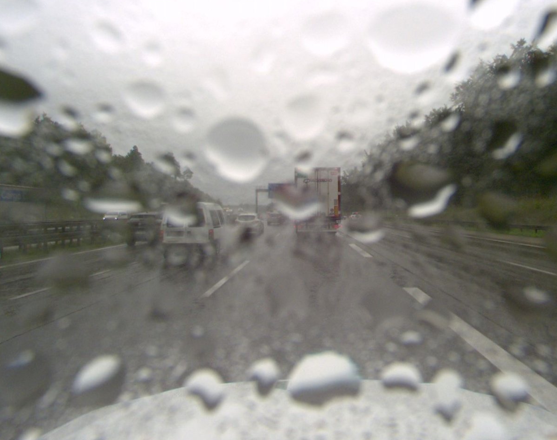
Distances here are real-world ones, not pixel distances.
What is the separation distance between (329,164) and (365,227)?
4066 millimetres

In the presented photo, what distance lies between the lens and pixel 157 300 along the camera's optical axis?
14.2 meters

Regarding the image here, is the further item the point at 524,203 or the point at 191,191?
the point at 524,203

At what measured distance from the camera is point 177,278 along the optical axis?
1425 cm

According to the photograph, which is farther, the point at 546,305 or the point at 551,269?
the point at 551,269

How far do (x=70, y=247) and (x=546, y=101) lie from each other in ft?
117

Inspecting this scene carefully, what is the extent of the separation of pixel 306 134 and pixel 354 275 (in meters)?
8.21

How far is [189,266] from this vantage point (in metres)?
14.2

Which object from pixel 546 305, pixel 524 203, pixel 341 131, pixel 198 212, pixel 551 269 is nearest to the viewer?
pixel 546 305

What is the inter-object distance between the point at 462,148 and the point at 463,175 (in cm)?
409

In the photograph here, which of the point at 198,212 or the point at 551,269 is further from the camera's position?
the point at 198,212

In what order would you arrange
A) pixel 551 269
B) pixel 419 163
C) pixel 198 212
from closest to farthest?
pixel 551 269, pixel 198 212, pixel 419 163

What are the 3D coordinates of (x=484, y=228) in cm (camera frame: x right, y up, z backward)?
(1706, -65, -3617)

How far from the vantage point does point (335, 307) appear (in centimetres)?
2532

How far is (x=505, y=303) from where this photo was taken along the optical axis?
7133mm

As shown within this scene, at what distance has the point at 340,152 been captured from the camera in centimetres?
2506

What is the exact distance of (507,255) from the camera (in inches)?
564

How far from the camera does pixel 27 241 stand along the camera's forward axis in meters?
17.3

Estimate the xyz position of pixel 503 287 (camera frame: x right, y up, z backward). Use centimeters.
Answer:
(446, -131, -867)

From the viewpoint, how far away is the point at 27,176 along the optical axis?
7606 centimetres

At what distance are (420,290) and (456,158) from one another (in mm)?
58827

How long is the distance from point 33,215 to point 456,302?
44.8 metres

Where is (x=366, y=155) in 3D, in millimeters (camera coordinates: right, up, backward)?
(5035, 3527, -24850)
